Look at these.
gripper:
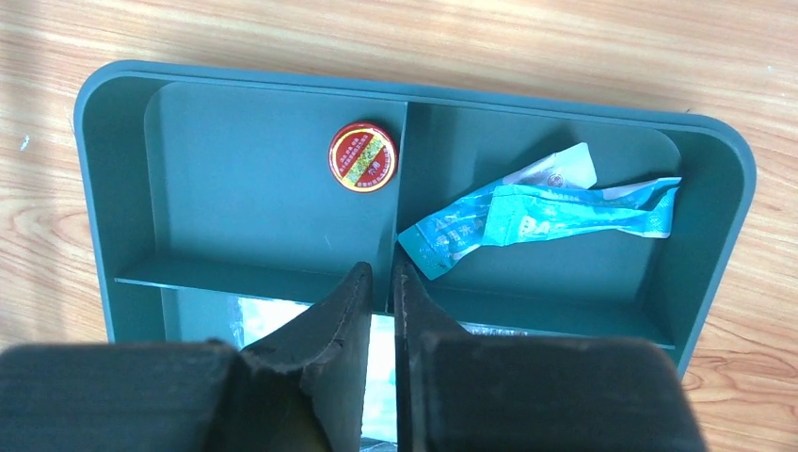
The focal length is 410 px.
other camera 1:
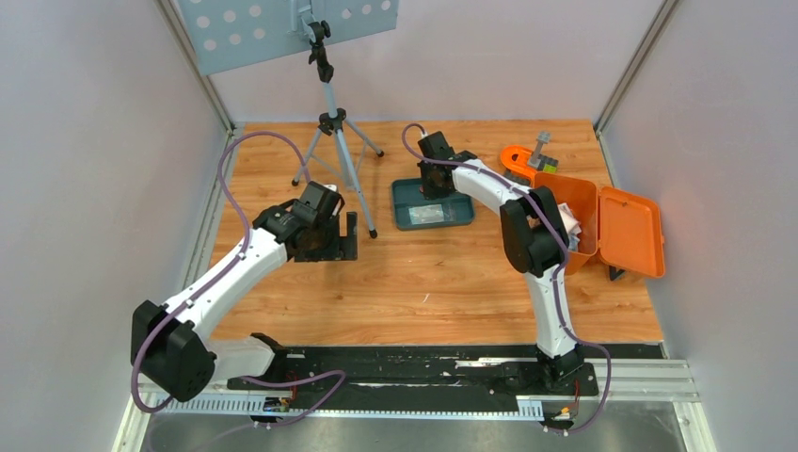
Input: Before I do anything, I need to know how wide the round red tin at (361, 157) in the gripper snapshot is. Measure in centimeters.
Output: To grasp the round red tin at (361, 157) in the gripper snapshot, the gripper must open about 2.4 centimetres.
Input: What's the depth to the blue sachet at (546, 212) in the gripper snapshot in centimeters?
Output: The camera's distance to the blue sachet at (546, 212) in the gripper snapshot comes out to 13.9 centimetres.
